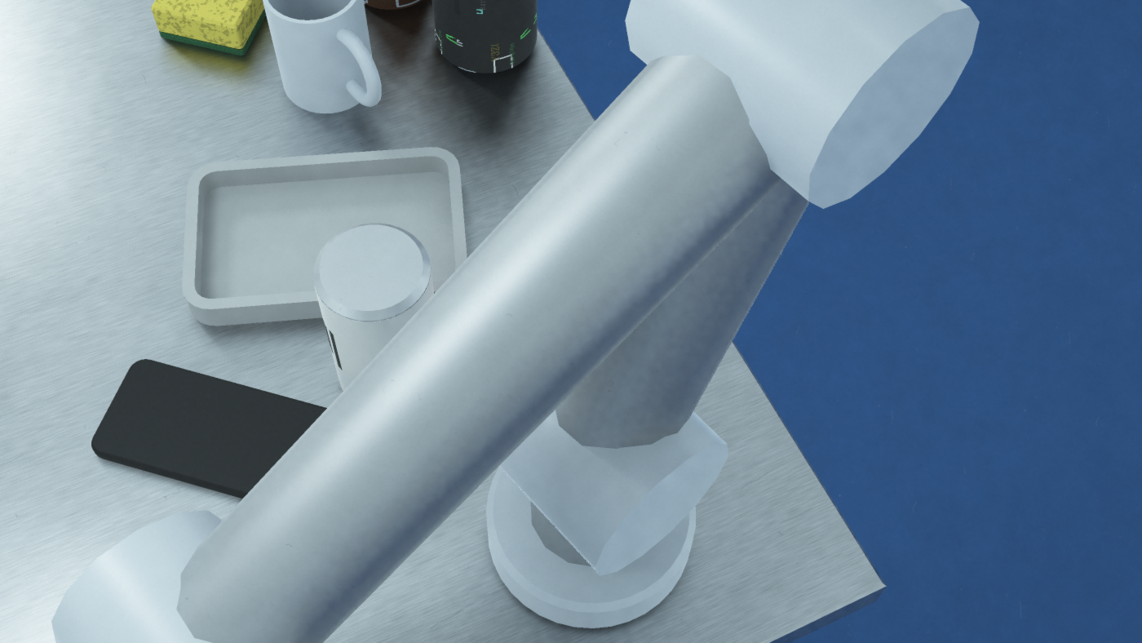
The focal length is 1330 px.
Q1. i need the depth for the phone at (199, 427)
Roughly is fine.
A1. around 0.82 meters

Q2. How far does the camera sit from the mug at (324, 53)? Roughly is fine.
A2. around 0.91 meters

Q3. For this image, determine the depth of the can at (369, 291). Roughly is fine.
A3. around 0.74 meters

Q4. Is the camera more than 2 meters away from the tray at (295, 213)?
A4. no

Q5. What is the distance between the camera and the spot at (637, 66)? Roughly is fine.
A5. around 2.22 meters

